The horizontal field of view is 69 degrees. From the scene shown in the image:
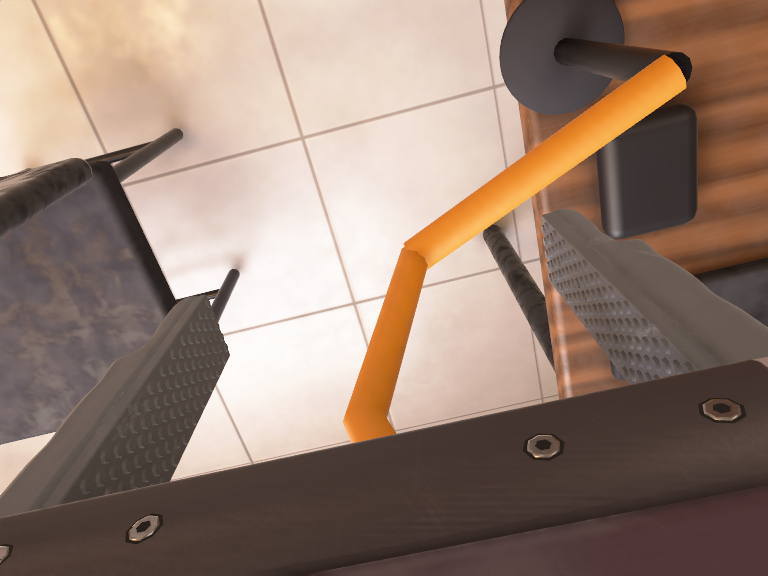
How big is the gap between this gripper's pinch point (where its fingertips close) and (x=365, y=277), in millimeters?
1280

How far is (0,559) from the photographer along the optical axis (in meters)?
0.071

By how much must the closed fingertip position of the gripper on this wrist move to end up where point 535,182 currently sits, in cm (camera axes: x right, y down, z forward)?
(10.0, -6.8, 17.9)

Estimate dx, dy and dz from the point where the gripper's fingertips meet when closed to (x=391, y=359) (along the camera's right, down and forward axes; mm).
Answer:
(6, 39, 120)

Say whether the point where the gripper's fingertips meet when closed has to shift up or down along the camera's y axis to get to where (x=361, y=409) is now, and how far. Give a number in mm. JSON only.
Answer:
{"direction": "down", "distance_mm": 59}

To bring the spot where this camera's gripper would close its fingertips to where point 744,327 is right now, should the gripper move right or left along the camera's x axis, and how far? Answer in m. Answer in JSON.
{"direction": "right", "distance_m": 0.064}

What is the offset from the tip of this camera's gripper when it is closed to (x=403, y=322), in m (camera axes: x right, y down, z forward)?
(0.013, 0.020, 0.145)

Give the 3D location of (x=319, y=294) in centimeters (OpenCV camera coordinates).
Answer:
(-17.0, 1.7, 148.2)

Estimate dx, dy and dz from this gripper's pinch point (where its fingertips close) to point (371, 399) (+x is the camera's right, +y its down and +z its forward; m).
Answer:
(-0.004, 0.056, 0.094)

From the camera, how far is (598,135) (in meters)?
0.353

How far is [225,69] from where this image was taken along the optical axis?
123.0 centimetres

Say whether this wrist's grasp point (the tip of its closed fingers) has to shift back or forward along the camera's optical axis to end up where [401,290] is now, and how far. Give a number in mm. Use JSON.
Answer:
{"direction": "forward", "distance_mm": 165}

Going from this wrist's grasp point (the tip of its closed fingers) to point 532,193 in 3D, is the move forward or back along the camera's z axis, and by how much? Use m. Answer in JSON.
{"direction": "forward", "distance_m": 0.186}

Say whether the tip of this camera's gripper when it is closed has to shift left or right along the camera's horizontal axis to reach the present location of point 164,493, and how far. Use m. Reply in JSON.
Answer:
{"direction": "left", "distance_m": 0.028}

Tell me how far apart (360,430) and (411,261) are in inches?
5.79

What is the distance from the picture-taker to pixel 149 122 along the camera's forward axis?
127.4 centimetres

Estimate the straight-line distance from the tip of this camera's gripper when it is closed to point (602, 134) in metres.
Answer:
0.238

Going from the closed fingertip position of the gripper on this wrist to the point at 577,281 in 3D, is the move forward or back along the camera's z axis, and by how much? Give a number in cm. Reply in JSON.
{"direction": "back", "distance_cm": 3.6}
